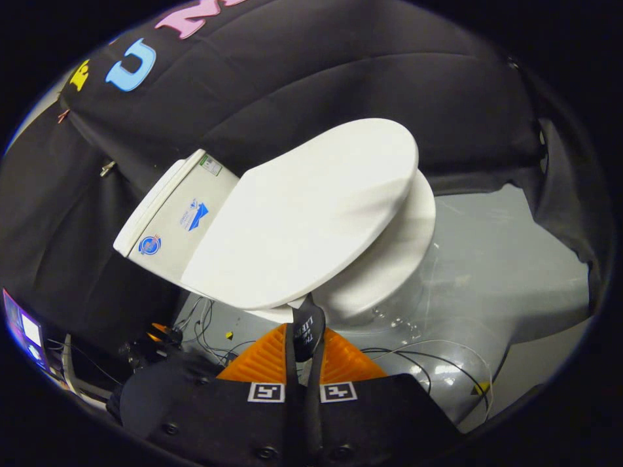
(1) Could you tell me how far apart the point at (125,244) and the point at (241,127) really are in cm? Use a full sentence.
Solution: distance from the point at (125,244) to the point at (241,127) is roughly 54.6 centimeters
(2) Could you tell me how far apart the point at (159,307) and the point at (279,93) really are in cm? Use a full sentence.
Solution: distance from the point at (159,307) to the point at (279,93) is roughly 147.5 centimeters
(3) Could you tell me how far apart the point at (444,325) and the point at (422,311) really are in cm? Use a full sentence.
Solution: distance from the point at (444,325) to the point at (422,311) is roughly 8.1 centimeters
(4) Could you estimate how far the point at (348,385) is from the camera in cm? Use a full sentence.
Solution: The point at (348,385) has a depth from the camera of 6.4 centimeters.
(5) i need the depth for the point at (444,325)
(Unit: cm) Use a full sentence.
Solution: Relative to the camera, the point at (444,325) sits at a depth of 41.8 centimeters.
